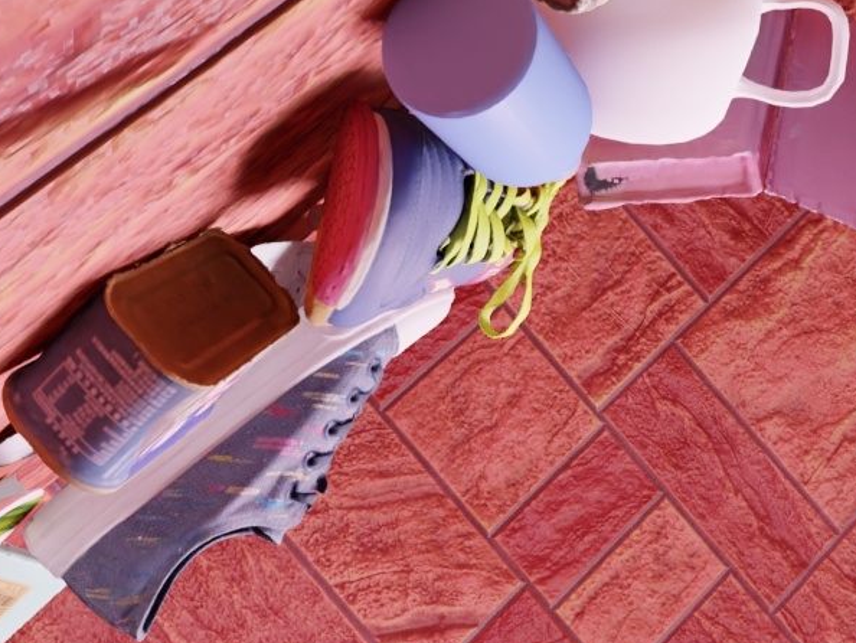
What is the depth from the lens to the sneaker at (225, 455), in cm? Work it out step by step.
Edge pixels: (56, 577), (453, 289)
True size parallel to the image plane ≈ 23.5 cm
Apparent size = sqrt((453 - 56)^2 + (577 - 289)^2) = 490 px
Focal length ≈ 1320 px
Distance from the camera = focal length * true size / apparent size = 1320 * 23.5 / 490 = 63.3 cm
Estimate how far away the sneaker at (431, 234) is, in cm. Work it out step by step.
Edge pixels: (398, 108), (347, 328)
True size parallel to the image plane ≈ 9.1 cm
Apparent size = sqrt((398 - 347)^2 + (328 - 108)^2) = 226 px
Distance from the camera = focal length * true size / apparent size = 1320 * 9.1 / 226 = 53.2 cm
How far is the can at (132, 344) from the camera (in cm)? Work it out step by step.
Edge pixels: (27, 451), (248, 250)
True size parallel to the image plane ≈ 10.5 cm
Apparent size = sqrt((248 - 27)^2 + (451 - 250)^2) = 299 px
Distance from the camera = focal length * true size / apparent size = 1320 * 10.5 / 299 = 46.4 cm
